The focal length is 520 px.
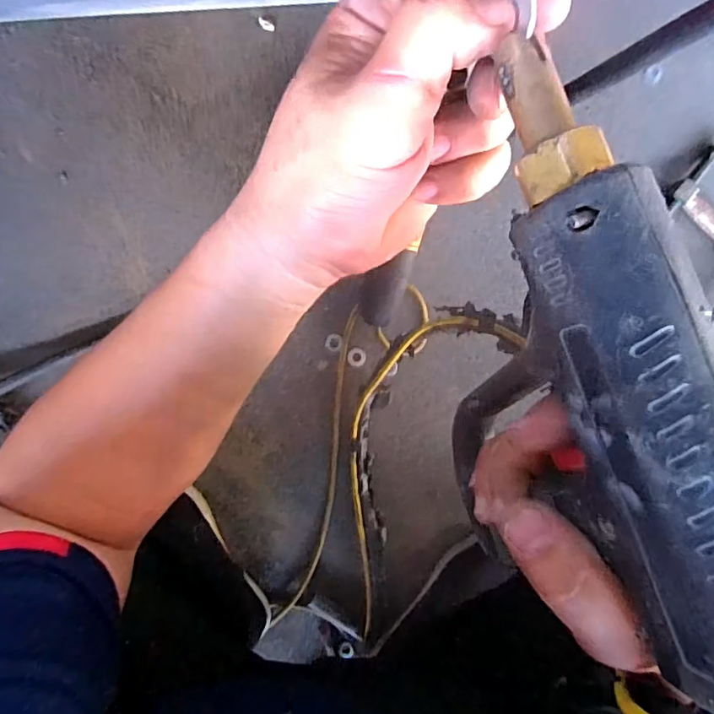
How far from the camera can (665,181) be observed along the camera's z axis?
2.305 ft

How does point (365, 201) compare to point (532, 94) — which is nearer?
point (532, 94)

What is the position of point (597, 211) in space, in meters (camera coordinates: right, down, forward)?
(0.067, -0.040, 0.144)

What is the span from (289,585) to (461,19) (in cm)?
70.9

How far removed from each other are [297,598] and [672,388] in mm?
689

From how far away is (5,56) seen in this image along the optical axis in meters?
0.644

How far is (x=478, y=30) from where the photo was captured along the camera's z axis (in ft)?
0.535

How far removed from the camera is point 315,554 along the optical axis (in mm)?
723

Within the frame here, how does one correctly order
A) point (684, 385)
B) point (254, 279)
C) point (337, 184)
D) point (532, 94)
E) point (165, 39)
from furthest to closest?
point (165, 39) > point (254, 279) > point (337, 184) > point (532, 94) > point (684, 385)

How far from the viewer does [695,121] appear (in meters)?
0.697

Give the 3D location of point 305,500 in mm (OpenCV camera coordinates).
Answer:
(-70, 197, 717)

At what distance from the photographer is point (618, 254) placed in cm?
14.3

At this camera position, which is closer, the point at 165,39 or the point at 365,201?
the point at 365,201

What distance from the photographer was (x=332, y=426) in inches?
27.83

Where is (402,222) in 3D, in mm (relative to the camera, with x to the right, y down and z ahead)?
(20, -58, 225)

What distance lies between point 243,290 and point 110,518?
0.151 metres

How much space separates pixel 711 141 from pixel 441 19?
72.8 cm

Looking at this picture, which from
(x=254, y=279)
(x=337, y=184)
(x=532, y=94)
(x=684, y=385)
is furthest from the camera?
(x=254, y=279)

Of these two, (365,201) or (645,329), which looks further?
(365,201)

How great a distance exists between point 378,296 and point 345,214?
1.524 ft

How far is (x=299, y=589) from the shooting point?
72.0 cm

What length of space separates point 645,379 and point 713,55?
762 millimetres

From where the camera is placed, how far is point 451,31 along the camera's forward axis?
0.523 ft
